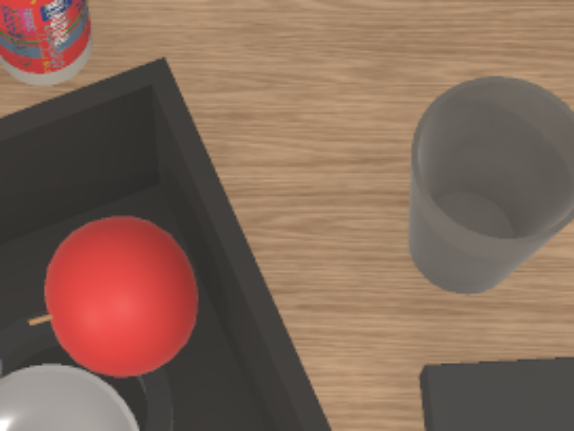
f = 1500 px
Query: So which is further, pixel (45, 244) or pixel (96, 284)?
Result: pixel (45, 244)
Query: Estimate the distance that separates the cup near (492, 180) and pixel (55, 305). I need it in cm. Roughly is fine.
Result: 23
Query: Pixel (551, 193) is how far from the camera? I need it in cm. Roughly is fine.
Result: 70
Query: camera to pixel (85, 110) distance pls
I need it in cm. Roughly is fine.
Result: 64
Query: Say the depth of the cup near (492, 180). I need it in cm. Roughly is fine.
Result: 75
